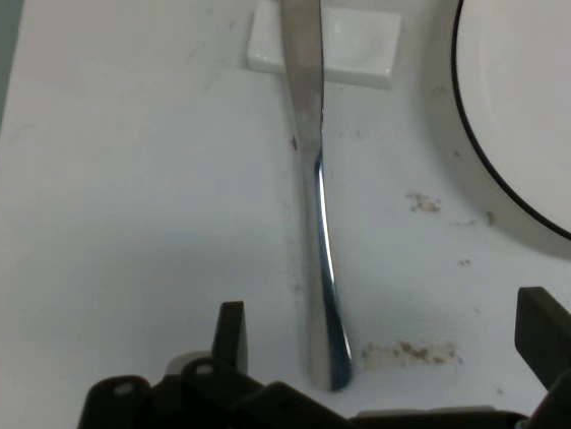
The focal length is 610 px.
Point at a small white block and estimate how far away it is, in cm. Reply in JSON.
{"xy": [361, 38], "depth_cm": 29.7}
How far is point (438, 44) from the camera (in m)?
0.305
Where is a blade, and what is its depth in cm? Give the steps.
Location: (304, 24)
Edges: (288, 82), (323, 80)
Size in the image = √((323 − 288)² + (82 − 80)²) = 35 px
True size ≈ 1.7 cm
Distance = focal length × true size / size in the image = 610 × 1.7 / 35 = 29.6 cm
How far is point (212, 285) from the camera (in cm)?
32.0
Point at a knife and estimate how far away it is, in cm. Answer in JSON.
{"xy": [331, 368], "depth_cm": 30.3}
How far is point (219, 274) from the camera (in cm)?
32.0
